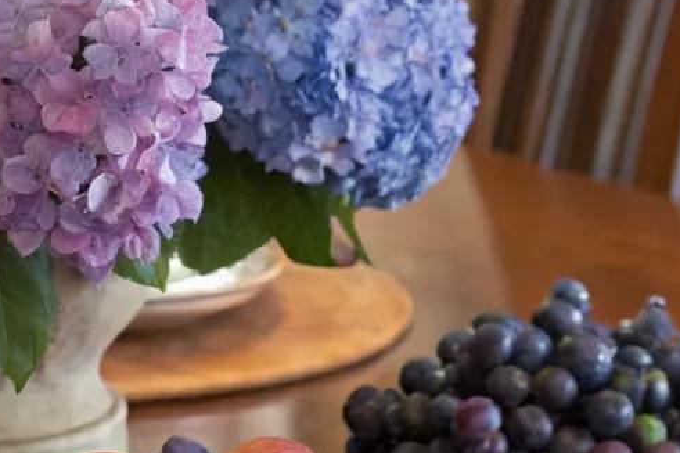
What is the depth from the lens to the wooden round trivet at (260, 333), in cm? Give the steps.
Opposite edges: (104, 372), (412, 299)
Real span across the line of sight ~ 18.9 cm
Span in the image = sqrt((412 - 104)**2 + (372 - 299)**2) = 317 px
Focal length ~ 2360 px
Distance from the camera = focal length * real span / span in the image = 2360 * 18.9 / 317 = 140.7 cm
